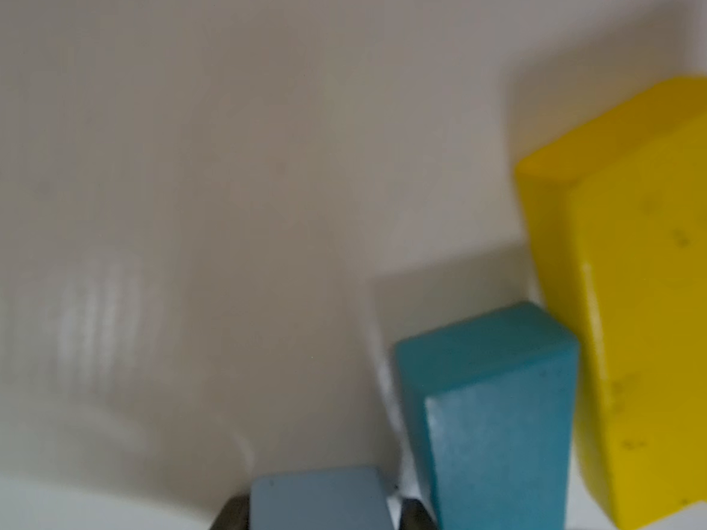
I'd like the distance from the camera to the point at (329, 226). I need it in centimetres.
6.8
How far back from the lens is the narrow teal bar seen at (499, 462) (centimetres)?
7.7
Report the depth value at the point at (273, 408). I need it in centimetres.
8.1
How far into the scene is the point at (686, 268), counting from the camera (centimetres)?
7.0
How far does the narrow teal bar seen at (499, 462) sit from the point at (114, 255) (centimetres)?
7.7
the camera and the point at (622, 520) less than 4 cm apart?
nope
